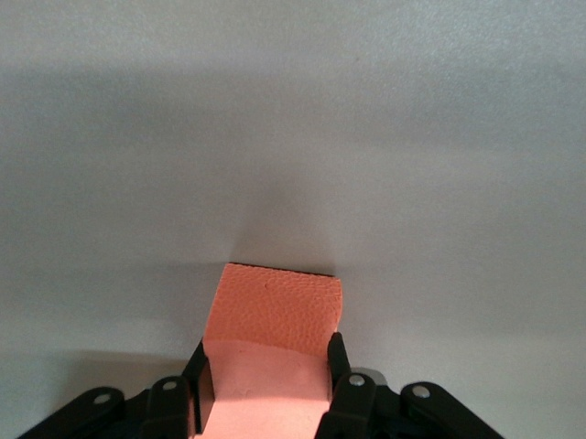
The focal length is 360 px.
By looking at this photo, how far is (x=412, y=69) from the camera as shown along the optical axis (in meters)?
0.148

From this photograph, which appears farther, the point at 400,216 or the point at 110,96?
the point at 400,216

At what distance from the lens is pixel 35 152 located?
0.163 m

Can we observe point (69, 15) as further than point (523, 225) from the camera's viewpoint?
No

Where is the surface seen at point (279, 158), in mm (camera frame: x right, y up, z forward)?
(-7, 29, 164)

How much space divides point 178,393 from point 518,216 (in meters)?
0.171

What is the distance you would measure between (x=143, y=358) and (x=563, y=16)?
268 mm

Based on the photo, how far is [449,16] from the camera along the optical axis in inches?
5.51

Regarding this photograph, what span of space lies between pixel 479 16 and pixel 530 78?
3.5cm

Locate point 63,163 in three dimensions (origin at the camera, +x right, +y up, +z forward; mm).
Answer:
(-109, 27, 165)

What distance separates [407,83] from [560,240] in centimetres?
11.6

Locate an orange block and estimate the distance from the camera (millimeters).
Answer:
(274, 333), 137 millimeters

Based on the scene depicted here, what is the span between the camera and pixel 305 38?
0.144 metres

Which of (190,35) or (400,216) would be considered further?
(400,216)

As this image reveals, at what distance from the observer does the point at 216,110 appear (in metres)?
0.155

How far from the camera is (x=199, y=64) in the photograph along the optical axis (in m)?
0.147

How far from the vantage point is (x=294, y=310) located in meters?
0.149

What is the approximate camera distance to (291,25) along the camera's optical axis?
142mm
